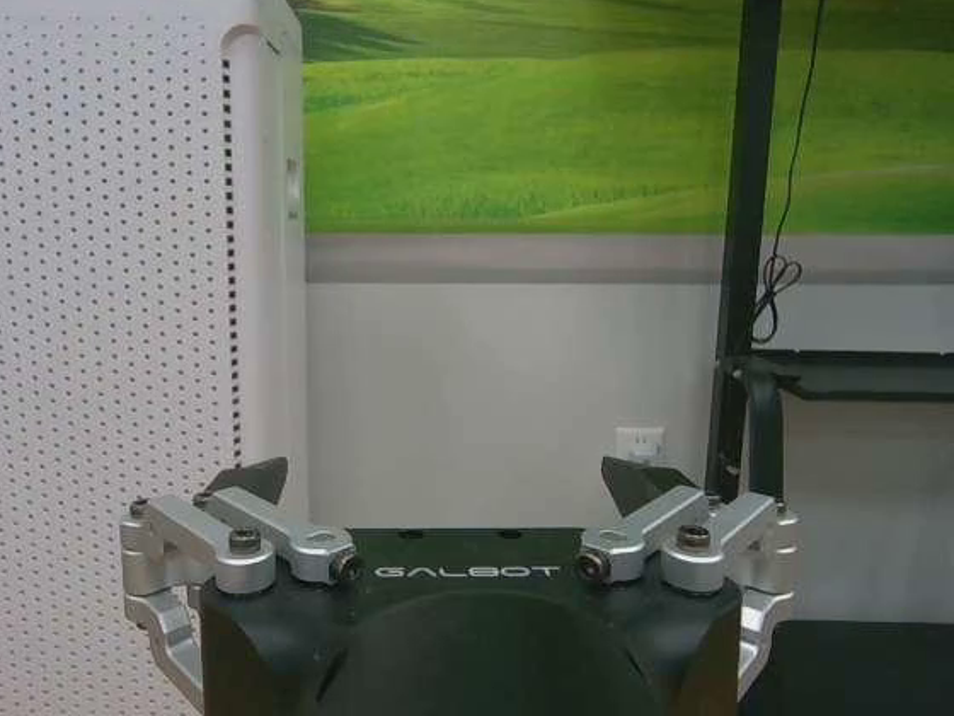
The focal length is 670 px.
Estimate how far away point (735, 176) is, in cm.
102.0
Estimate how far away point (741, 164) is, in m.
1.01
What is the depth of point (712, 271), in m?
1.15
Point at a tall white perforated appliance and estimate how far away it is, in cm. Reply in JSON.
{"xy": [86, 340], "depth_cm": 68.9}
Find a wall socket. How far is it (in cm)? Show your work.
Position in the image: (637, 442)
Edge pixels: (617, 444), (663, 444)
Apparent span = 663 - 617 = 46 px
Physical span ~ 8.2 cm
Distance = focal length * physical span / apparent span = 670 * 8.2 / 46 = 119.4 cm
